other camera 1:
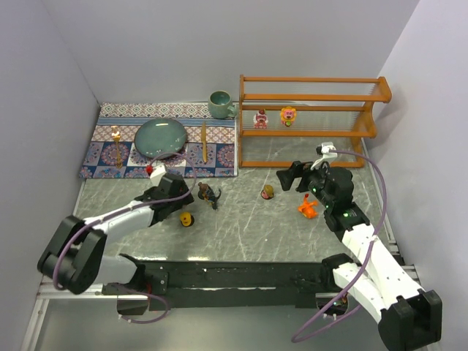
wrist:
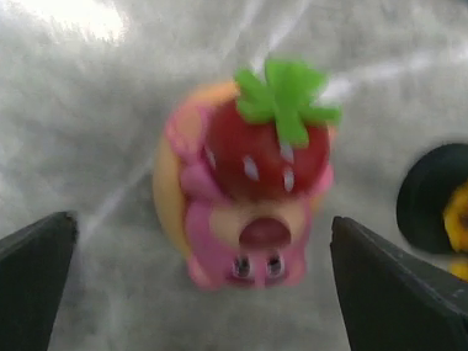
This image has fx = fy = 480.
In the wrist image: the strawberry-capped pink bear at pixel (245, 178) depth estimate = 0.11 metres
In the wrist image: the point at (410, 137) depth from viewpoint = 0.18 metres
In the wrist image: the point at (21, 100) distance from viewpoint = 0.14 metres
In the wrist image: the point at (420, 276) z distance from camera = 0.09 metres
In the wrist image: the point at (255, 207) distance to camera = 0.13 metres
